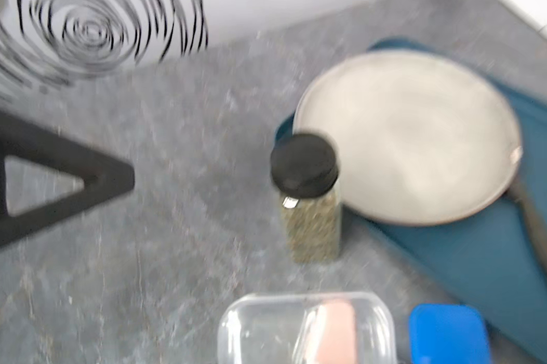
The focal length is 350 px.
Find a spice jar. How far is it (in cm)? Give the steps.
Location: (303, 155)
Endpoints: (278, 199), (338, 194)
Apparent size = √((338 - 278)² + (199 - 194)²) = 60 px
True size ≈ 3.8 cm
Distance from the camera = focal length · true size / apparent size = 350 · 3.8 / 60 = 22.2 cm
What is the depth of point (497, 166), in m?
0.302
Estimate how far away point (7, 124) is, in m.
0.141
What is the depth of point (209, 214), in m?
0.317
